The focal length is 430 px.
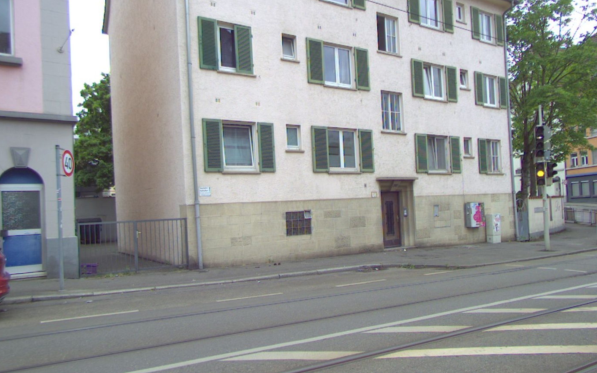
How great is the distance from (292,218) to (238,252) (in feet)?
7.47

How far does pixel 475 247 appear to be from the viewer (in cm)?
1586

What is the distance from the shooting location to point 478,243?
17.2 meters

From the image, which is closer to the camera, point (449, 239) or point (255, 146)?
point (255, 146)

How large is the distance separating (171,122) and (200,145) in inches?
46.8

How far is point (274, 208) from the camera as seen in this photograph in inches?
534

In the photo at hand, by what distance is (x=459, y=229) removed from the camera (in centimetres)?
1882

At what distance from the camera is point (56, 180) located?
343 inches

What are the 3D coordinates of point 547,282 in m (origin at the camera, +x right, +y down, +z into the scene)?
(4.92, 1.85, 8.76)

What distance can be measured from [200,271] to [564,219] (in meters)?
27.6

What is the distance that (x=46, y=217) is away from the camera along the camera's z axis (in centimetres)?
986

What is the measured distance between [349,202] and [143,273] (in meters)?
7.78

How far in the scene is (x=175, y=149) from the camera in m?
12.3

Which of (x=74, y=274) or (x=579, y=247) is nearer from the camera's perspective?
(x=74, y=274)

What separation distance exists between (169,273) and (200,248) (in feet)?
6.12

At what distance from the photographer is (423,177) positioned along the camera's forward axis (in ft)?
58.1

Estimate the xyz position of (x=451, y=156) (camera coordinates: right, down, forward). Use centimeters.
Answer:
(654, -124, 1884)

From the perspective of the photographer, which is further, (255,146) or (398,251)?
(398,251)

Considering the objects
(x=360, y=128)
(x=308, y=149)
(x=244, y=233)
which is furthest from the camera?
(x=360, y=128)

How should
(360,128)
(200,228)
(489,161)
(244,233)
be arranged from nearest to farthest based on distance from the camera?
1. (200,228)
2. (244,233)
3. (360,128)
4. (489,161)

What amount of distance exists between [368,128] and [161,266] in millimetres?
8925

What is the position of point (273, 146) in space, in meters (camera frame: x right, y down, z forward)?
(-0.82, -1.24, 13.72)

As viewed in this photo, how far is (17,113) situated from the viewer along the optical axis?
379 inches
